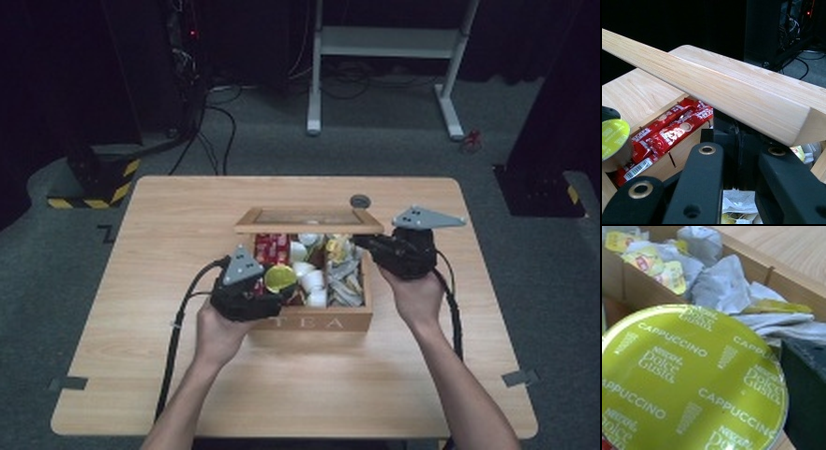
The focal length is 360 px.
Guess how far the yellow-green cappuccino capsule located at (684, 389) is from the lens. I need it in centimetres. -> 8.3
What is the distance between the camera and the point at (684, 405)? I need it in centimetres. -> 8.1
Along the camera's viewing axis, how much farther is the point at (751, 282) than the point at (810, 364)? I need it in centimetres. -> 17.7
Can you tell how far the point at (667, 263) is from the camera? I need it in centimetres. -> 25.9
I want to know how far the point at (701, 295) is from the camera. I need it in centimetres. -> 24.0
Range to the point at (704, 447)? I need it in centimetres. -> 7.6
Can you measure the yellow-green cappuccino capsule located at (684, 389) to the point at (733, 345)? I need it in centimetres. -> 1.9
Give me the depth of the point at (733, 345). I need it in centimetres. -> 9.5
